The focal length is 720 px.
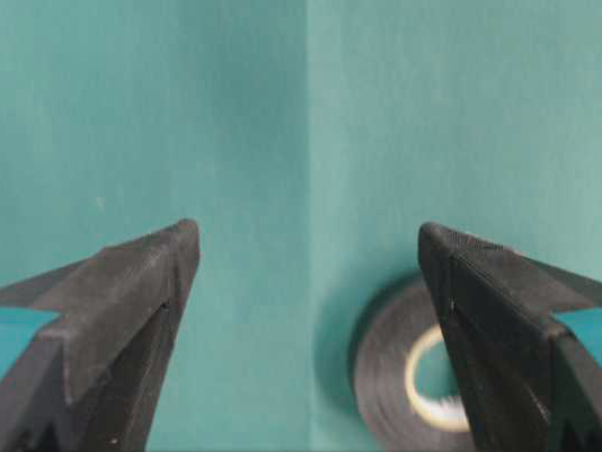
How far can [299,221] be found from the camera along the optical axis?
0.813 feet

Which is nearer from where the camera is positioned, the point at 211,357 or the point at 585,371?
the point at 585,371

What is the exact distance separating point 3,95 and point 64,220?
4.5 cm

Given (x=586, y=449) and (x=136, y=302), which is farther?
(x=136, y=302)

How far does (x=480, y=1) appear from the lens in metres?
0.246

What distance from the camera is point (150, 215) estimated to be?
0.242 m

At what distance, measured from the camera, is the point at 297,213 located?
0.812 ft

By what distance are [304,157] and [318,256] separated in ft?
0.114

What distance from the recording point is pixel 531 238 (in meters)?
0.257

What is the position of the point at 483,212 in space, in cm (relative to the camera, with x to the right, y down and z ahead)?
(6.4, -0.5, 25.4)

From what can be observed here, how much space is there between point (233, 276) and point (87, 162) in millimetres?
62

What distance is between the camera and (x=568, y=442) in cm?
8.9

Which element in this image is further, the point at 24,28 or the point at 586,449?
the point at 24,28

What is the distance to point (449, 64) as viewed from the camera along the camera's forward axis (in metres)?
0.247

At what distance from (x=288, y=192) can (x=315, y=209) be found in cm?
1.1

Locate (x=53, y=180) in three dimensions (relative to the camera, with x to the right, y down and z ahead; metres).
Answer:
(-0.082, -0.015, 0.237)

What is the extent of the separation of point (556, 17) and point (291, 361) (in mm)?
152

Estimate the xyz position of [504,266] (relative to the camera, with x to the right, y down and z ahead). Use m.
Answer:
(0.035, 0.007, 0.123)

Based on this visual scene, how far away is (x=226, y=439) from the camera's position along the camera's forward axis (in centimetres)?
25.4

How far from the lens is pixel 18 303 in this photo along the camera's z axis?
10.8 cm

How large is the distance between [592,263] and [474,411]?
15.2 centimetres

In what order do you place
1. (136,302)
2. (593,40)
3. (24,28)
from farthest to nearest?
(593,40)
(24,28)
(136,302)

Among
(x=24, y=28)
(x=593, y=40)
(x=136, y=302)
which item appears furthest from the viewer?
(x=593, y=40)
